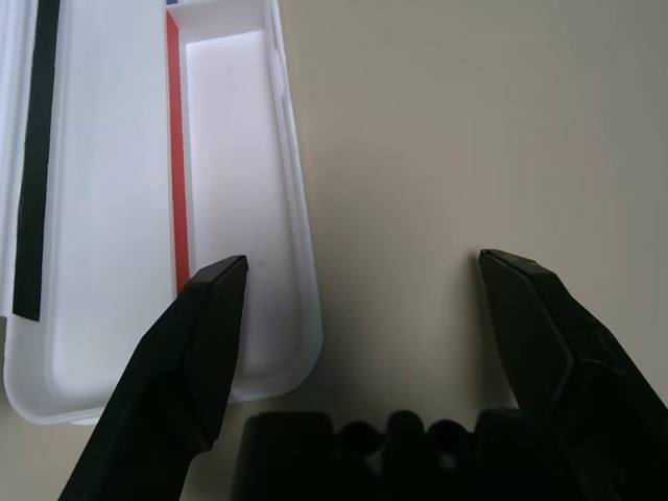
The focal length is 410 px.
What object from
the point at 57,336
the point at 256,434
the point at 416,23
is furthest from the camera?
the point at 416,23

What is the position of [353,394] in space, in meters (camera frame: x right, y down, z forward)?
(0.006, 0.041, 0.117)

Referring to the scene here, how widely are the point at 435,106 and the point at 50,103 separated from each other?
131 mm

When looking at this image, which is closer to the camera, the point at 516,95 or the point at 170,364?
the point at 170,364

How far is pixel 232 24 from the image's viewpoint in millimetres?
152

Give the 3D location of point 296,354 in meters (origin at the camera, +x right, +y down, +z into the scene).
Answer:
(-0.011, 0.031, 0.121)

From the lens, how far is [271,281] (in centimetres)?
12.6

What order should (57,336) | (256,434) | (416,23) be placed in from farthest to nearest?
(416,23) > (57,336) > (256,434)

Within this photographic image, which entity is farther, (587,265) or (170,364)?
(587,265)

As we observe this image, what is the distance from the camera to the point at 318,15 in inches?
5.94

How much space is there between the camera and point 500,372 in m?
0.117

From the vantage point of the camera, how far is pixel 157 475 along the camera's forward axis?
0.073 m

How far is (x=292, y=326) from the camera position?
0.403 feet

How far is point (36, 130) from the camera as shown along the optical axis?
0.134 meters

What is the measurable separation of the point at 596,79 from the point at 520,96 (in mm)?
29

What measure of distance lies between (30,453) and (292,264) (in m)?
0.089

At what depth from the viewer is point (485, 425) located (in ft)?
0.209

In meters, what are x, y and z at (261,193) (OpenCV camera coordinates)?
(-0.023, -0.018, 0.134)

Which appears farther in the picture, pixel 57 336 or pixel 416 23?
pixel 416 23

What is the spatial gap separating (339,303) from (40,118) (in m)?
0.116

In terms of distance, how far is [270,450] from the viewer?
61mm

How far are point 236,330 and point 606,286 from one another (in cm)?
10.9

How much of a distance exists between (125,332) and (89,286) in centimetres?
1.9
